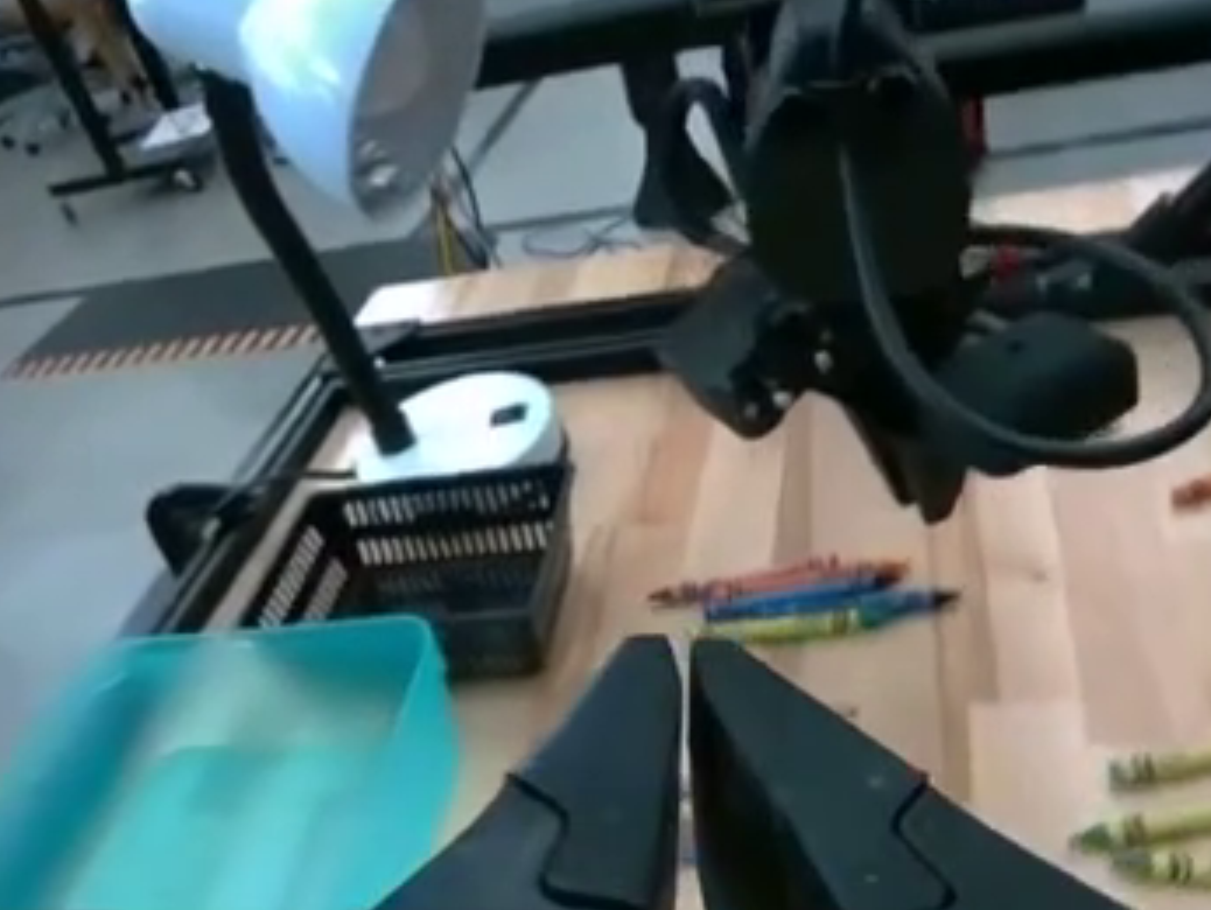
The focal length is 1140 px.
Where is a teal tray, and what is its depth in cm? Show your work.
Location: (208, 764)
Opposite edges: (4, 771), (452, 767)
Size in the image = sqrt((452 - 4)**2 + (771 - 767)**2) = 448 px
Real size ~ 19.8 cm
Distance = focal length * real size / size in the image = 1140 * 19.8 / 448 = 50.4 cm
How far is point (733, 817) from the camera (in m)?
0.085
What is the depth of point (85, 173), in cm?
451.0
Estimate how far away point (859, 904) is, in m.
0.061
